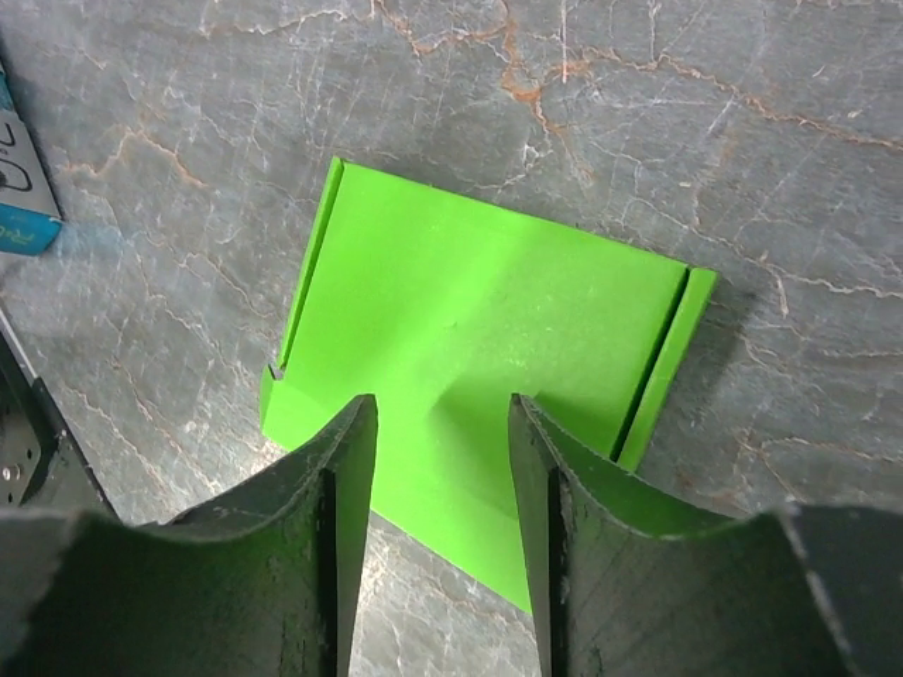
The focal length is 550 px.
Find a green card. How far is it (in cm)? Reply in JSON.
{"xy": [443, 303], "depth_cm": 16.6}
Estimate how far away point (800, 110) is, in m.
0.142
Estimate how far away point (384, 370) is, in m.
0.177
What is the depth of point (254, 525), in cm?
6.7
